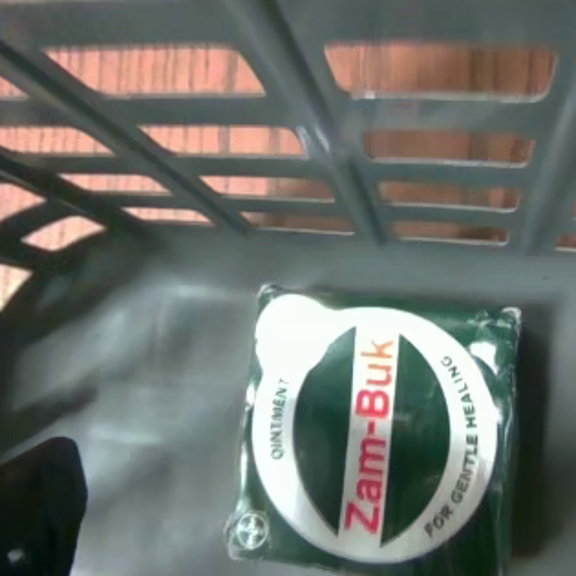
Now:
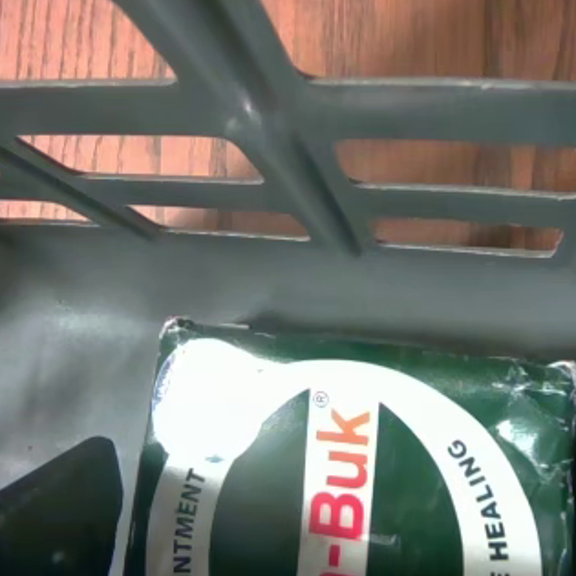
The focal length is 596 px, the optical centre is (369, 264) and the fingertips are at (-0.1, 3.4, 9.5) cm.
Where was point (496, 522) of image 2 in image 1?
[470, 404]
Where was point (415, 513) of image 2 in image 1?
[421, 400]
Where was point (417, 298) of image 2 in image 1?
[422, 273]
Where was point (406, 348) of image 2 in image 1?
[415, 301]
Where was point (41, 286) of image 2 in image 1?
[162, 267]
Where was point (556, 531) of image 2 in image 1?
[505, 408]
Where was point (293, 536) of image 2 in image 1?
[345, 416]
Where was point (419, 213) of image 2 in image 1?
[423, 218]
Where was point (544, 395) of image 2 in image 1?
[498, 327]
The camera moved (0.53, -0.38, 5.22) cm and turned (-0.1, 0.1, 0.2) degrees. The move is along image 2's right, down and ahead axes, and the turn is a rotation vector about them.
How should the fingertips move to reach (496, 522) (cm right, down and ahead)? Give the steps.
In image 1: (470, 404)
Lens distortion: small
With the camera's turn undone = (470, 404) rotated by (0.1, -0.1, -0.2) degrees = (469, 403)
Shift in y = 403 - 522 = -119 px
Pixels from centre = 403 - 264 = 139 px
Depth = (focal length · move down - pixels from centre · move ahead) / shift = (596 · (-0.38) - 139 · 5.22) / (-119) = (-226.48 - 725.58) / (-119) = -952.06 / (-119) = 8.0 cm
Right of the camera = (x - centre x) · depth / focal length = (496 - 369) · 8.0 / 596 = 1.7 cm
Down from the camera = (y - centre y) · depth / focal length = (522 - 264) · 8.0 / 596 = 3.5 cm
Offset = (right, down, depth) - fingertips = (1.7, 3.5, 8.0) - (-0.1, 3.4, 9.5) = (1.8, 0.1, -1.5) cm
Would closing now pinch that exact spot? yes
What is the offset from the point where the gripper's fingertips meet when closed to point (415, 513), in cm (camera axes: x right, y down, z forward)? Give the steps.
In image 1: (421, 400)
Lens distortion: small
With the camera's turn undone = (421, 400) rotated by (0.1, -0.1, -0.2) degrees = (420, 399)
Shift in y = 399 - 513 = -114 px
Pixels from centre = 399 - 264 = 135 px
Depth = (focal length · move down - pixels from centre · move ahead) / shift = (596 · (-0.38) - 135 · 5.22) / (-114) = (-226.48 - 704.7) / (-114) = -931.18 / (-114) = 8.2 cm
Right of the camera = (x - centre x) · depth / focal length = (415 - 369) · 8.2 / 596 = 0.6 cm
Down from the camera = (y - centre y) · depth / focal length = (513 - 264) · 8.2 / 596 = 3.4 cm
Offset = (right, down, depth) - fingertips = (0.6, 3.4, 8.2) - (-0.1, 3.4, 9.5) = (0.7, 0.0, -1.3) cm
Would closing now pinch that exact spot? yes
